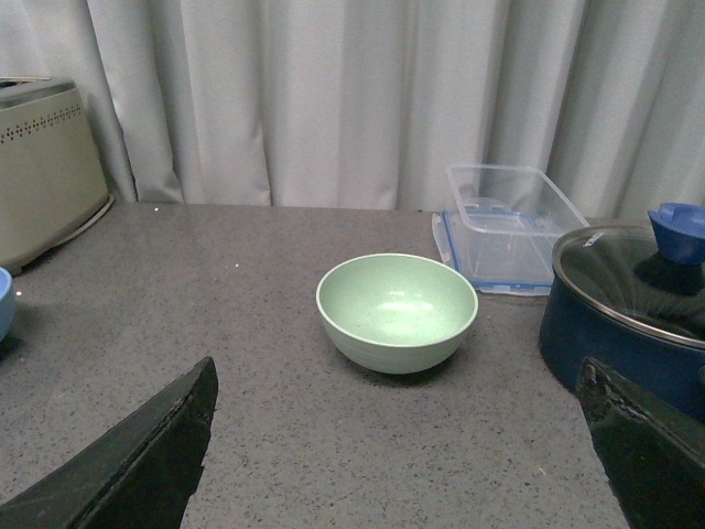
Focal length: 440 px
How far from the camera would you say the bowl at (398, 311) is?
approximately 0.427 metres

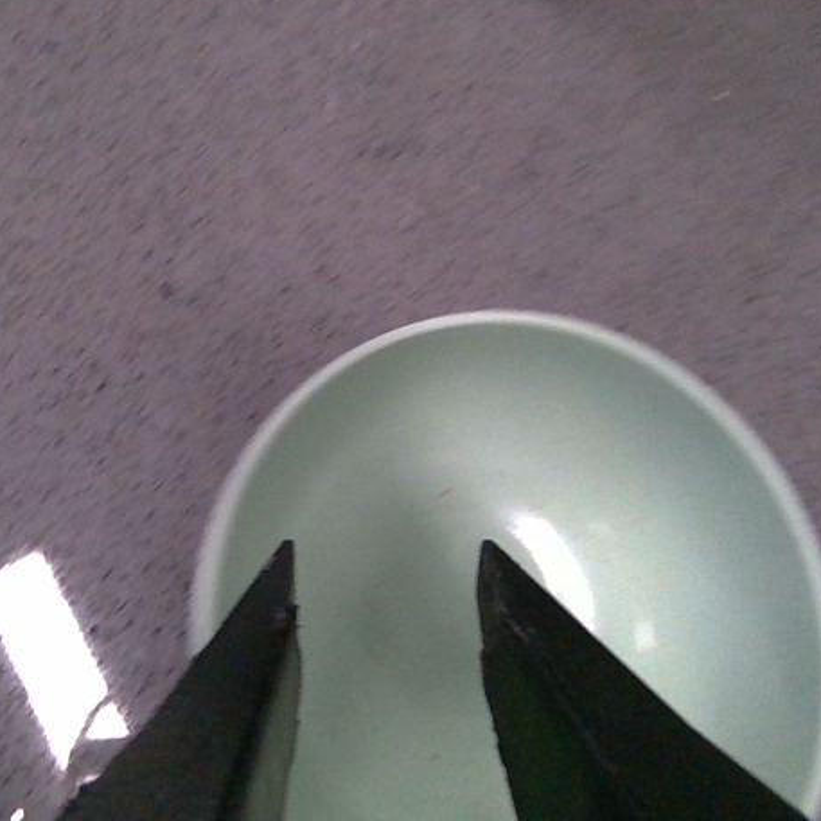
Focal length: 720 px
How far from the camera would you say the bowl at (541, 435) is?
approximately 0.195 metres

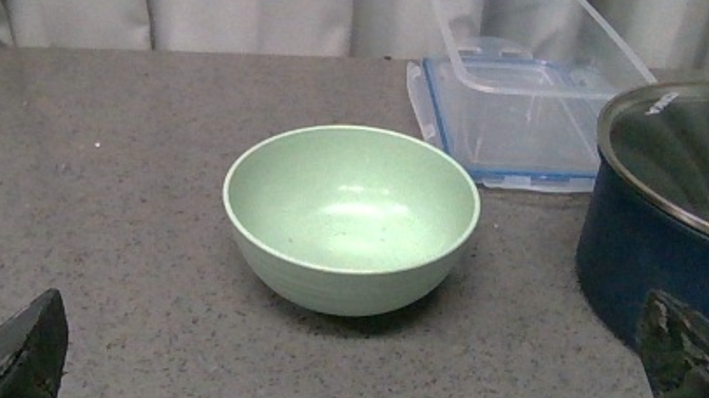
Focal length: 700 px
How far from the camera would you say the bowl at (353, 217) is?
approximately 0.427 metres

